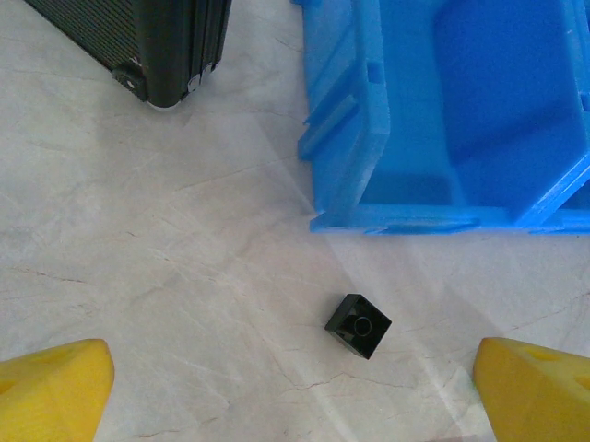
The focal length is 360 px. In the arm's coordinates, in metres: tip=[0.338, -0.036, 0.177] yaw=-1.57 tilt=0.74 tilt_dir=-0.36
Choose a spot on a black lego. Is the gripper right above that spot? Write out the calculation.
Black lego: pixel (357, 324)
Going straight down, the gripper lands at: (219, 327)
Gap right in the image ~ 0.090 m
Gap up in the image ~ 0.000 m
Image right, in the arm's axes = (cos(yaw), sin(yaw)) = (cos(-1.57), sin(-1.57)) = (0.001, -1.000)
Image up, in the arm's axes = (-sin(yaw), cos(yaw)) = (1.000, 0.001)
Move = gap right * image right + gap up * image up = 0.090 * (0.001, -1.000) + 0.000 * (1.000, 0.001) = (0.000, -0.090) m
Goal = tip + move = (0.338, -0.036) + (0.000, -0.090) = (0.338, -0.126) m
Length of the move = sqrt(0.000**2 + (-0.090)**2) = 0.090 m
Lined up (within 0.02 m)? 0.090 >= 0.02, so no
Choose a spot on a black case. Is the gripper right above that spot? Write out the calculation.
Black case: pixel (156, 40)
Going straight down, the gripper lands at: (219, 327)
Gap right in the image ~ -0.046 m
Gap up in the image ~ 0.136 m
Image right, in the arm's axes = (cos(yaw), sin(yaw)) = (cos(-1.57), sin(-1.57)) = (0.001, -1.000)
Image up, in the arm's axes = (-sin(yaw), cos(yaw)) = (1.000, 0.001)
Move = gap right * image right + gap up * image up = -0.046 * (0.001, -1.000) + 0.136 * (1.000, 0.001) = (0.136, 0.046) m
Goal = tip + move = (0.338, -0.036) + (0.136, 0.046) = (0.474, 0.010) m
Length of the move = sqrt(0.136**2 + 0.046**2) = 0.144 m
Lined up (within 0.02 m)? 0.144 >= 0.02, so no
